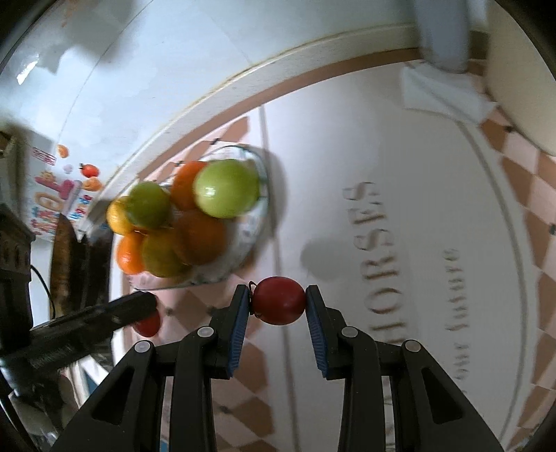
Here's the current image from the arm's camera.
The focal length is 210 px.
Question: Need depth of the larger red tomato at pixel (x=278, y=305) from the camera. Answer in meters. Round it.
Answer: 0.10m

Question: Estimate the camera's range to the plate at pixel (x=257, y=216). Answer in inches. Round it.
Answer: 8in

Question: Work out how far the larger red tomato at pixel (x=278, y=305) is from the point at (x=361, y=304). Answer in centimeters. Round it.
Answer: 9cm

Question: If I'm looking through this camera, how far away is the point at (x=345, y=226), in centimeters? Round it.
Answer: 18cm

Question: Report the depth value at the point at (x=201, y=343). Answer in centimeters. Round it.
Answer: 6cm

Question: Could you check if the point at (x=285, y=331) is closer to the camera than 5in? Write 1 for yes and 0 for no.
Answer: 0

